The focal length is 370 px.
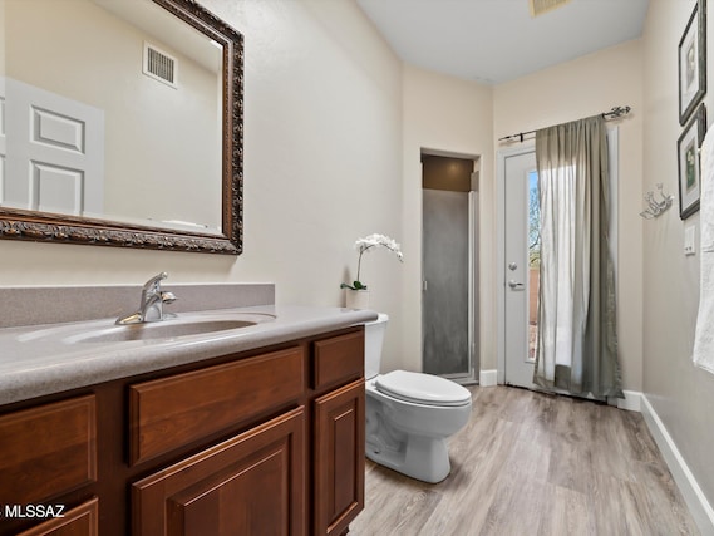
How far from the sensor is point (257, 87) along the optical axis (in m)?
1.54

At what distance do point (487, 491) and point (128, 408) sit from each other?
5.34 feet

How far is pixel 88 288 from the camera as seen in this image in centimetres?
99

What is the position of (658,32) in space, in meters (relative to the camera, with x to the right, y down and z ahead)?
(1.77, -1.38, 2.15)

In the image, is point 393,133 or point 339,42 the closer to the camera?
point 339,42

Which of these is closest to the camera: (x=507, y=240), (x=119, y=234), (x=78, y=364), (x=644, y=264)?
(x=78, y=364)

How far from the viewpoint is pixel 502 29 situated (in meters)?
2.54

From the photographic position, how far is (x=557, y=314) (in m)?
2.83

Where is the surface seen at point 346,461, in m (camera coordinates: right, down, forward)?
(-0.03, 0.64, 1.21)

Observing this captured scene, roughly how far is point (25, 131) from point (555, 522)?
7.11 ft

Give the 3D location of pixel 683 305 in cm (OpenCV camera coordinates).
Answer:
(145, 17, 163)

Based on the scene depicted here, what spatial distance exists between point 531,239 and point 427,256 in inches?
34.1

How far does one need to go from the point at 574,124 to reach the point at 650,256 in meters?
1.15

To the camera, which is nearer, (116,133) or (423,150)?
(116,133)

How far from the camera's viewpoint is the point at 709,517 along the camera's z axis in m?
1.31

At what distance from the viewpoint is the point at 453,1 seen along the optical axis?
230 cm

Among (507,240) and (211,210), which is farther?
(507,240)

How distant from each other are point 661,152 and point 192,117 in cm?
249

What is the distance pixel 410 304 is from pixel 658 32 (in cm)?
229

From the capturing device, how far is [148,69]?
118 cm

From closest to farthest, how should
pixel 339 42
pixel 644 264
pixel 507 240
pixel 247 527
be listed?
pixel 247 527 < pixel 339 42 < pixel 644 264 < pixel 507 240

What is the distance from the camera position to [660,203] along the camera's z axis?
6.85 ft

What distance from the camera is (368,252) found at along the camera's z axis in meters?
2.38
